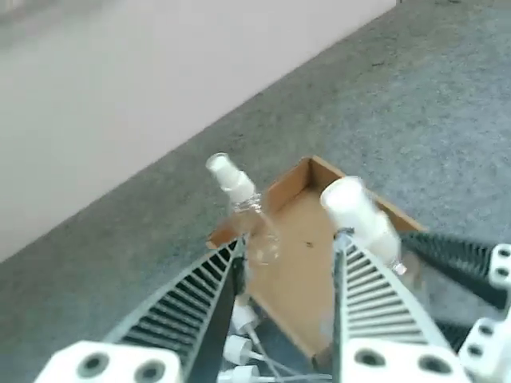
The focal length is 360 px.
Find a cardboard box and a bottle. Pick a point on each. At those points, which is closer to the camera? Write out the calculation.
Cardboard box: at (291, 287), depth ≈ 35.6 cm
Bottle: at (251, 219), depth ≈ 32.0 cm
Comparison: 32.0 < 35.6
Closer: bottle
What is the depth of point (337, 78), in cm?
53.3
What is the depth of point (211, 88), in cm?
50.9
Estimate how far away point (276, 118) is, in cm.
51.0
